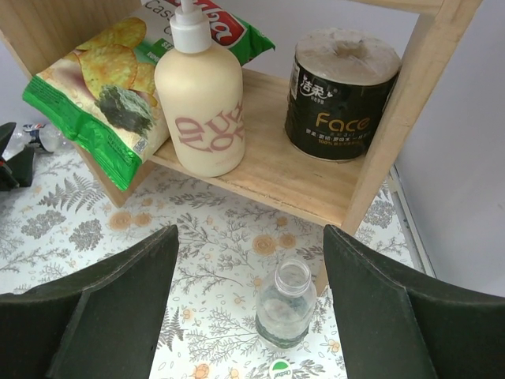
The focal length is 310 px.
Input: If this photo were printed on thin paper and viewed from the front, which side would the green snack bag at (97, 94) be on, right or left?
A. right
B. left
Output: B
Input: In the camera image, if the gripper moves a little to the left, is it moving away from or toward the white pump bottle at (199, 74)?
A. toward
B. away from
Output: A
